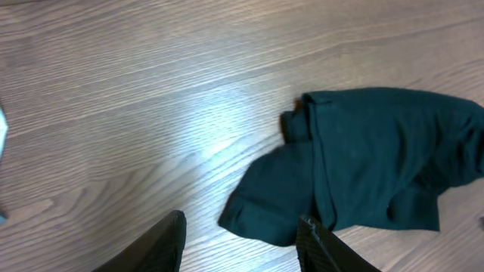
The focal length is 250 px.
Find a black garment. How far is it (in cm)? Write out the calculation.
Location: (383, 146)
Edges: (346, 90), (355, 224)
Apparent size = √((355 - 346)² + (224 - 90)²) = 134 px
Real size ≈ 21.7 cm
Distance = focal length × real size / apparent size = 250 × 21.7 / 134 = 40.5 cm
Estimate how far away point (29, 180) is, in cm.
30.6
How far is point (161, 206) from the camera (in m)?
0.340
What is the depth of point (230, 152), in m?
0.370
